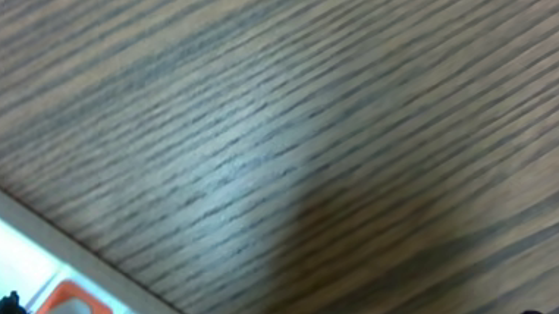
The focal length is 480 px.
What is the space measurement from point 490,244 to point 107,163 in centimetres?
10.7

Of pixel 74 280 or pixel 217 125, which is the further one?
pixel 217 125

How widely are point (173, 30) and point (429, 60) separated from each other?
0.07 meters

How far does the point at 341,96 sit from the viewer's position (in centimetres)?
13.3

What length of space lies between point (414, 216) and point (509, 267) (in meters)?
0.03

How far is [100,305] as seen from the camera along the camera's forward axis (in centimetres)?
11.0

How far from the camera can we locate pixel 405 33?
0.13m

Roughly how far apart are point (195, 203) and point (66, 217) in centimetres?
3.7

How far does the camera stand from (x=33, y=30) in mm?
138

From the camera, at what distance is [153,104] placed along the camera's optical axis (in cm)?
13.5

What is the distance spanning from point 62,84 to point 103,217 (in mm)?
40

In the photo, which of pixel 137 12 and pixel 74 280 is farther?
pixel 137 12

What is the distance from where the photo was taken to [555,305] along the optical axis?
125 millimetres

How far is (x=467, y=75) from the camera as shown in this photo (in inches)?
5.20

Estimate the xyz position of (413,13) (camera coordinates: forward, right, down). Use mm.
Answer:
(134, 38, -40)

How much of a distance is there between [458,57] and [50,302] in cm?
12.2

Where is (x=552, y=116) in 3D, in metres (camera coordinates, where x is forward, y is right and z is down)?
(0.130, 0.075, -0.011)

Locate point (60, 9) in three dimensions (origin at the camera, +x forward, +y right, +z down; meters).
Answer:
(0.139, -0.064, -0.043)

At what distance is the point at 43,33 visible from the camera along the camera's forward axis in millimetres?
138

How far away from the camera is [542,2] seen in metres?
0.13
